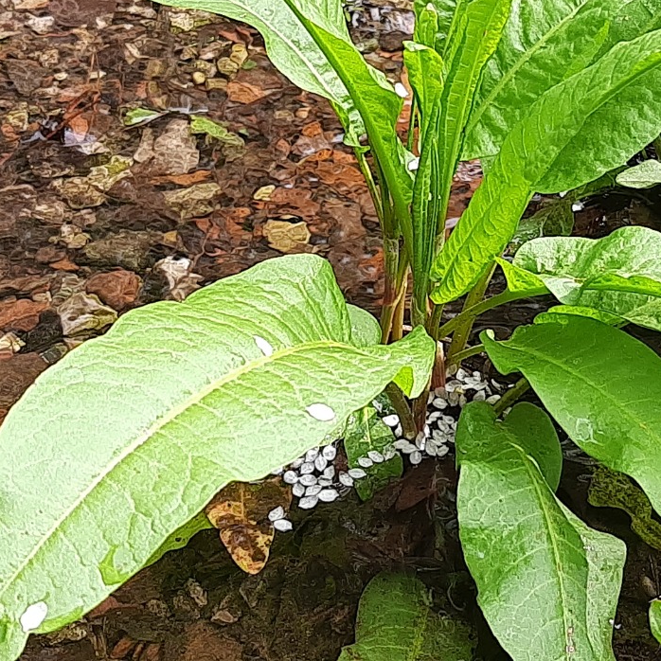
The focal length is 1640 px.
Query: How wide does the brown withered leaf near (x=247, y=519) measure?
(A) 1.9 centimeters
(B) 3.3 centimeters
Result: (B) 3.3 centimeters
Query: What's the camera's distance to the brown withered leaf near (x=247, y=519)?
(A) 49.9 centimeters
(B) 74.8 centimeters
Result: (B) 74.8 centimeters
